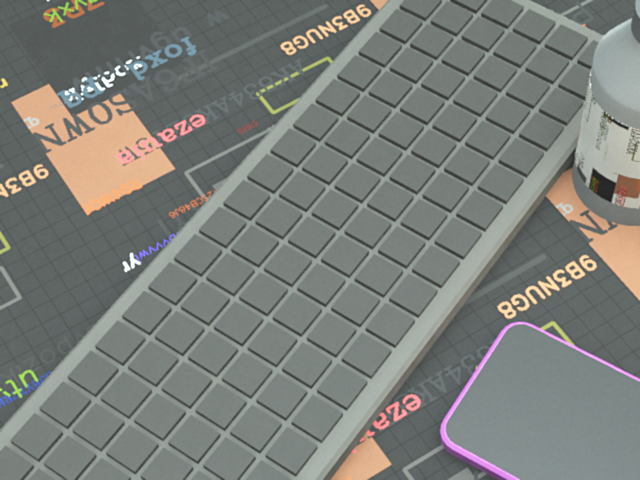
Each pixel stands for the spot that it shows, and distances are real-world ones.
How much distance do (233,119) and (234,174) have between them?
4.7 centimetres

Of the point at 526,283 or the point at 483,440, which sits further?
the point at 526,283

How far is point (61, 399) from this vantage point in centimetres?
66.2

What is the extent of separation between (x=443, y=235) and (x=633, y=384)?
0.111m

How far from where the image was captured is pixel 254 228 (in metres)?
0.710

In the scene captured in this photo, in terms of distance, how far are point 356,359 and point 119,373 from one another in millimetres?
106

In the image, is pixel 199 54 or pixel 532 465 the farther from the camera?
pixel 199 54

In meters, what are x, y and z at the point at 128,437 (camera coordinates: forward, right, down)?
(0.651, -0.083, 0.085)

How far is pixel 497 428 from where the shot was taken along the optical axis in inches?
25.92

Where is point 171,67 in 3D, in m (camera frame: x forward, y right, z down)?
(0.789, -0.078, -0.090)

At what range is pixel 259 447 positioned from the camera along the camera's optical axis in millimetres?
647

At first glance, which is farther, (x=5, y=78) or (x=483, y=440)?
(x=5, y=78)

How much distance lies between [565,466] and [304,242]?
15.9 cm

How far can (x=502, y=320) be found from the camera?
698 mm

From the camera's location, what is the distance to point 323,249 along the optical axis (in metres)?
0.706

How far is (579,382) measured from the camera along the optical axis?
67.0cm

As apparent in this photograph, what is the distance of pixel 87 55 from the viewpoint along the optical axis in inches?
31.32
